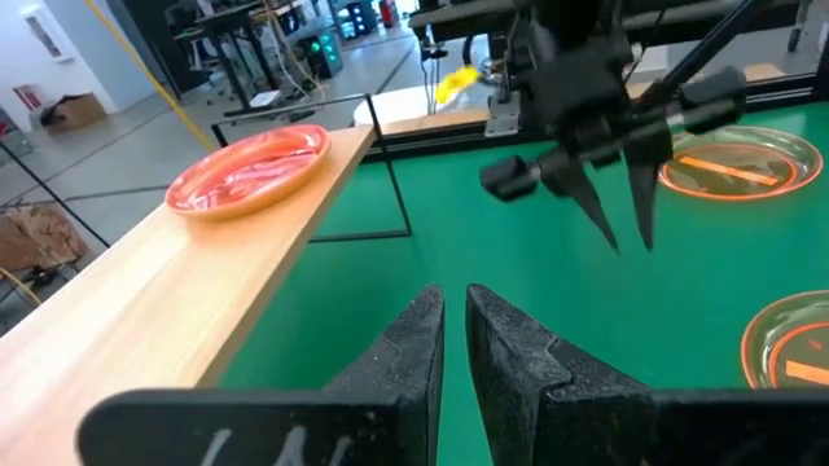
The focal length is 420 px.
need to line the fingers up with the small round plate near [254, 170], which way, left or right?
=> Left, no doubt.
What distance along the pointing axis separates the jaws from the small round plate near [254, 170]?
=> 305 mm.
